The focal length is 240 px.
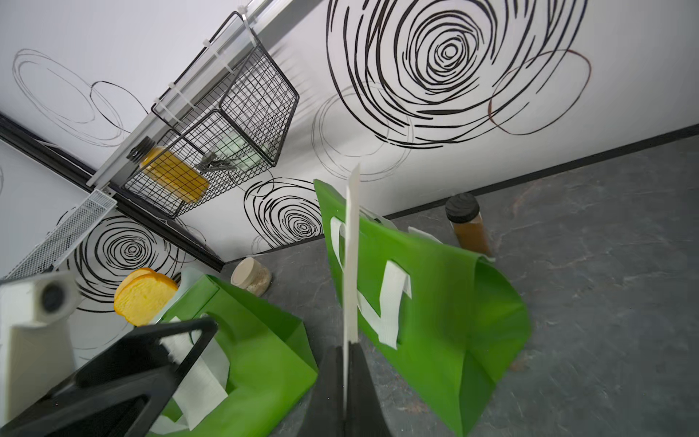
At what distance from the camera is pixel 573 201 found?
1.204ft

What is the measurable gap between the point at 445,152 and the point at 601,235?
244 mm

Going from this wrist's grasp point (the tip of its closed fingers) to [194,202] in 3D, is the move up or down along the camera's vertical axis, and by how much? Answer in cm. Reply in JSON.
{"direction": "up", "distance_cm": 7.3}

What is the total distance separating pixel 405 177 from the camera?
20.29 inches

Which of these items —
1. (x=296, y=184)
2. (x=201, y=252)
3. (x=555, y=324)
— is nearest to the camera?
(x=555, y=324)

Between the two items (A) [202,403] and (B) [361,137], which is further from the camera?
(B) [361,137]

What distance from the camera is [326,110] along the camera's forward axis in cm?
44.7

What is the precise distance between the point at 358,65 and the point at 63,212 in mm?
820

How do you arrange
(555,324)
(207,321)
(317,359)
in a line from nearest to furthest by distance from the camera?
1. (207,321)
2. (555,324)
3. (317,359)

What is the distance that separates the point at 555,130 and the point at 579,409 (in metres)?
0.358

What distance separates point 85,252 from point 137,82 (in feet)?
1.538

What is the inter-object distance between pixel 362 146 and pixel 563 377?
420 millimetres

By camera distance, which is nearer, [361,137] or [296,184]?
[361,137]

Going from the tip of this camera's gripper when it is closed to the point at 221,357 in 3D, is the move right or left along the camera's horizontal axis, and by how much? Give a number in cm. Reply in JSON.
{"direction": "left", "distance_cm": 18.2}

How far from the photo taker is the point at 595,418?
0.241 metres

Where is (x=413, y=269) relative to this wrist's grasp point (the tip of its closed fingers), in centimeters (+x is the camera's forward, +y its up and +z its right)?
(10.1, 1.2, 5.6)

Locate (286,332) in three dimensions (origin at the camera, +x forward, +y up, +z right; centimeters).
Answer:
(46.5, -20.4, -10.7)

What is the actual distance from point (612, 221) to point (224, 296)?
0.550 m

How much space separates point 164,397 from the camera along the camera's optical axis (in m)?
0.153

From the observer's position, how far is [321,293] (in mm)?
538

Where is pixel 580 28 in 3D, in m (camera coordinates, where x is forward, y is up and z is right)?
(0.305, 0.220, 0.298)

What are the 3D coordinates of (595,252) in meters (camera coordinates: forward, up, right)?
(0.318, -0.042, 0.329)

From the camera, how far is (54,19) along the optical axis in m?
0.400

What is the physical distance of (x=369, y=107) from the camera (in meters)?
0.428

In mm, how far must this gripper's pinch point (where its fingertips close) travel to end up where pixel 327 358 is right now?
14

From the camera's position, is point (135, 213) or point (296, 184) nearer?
point (296, 184)

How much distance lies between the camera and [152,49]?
16.14 inches
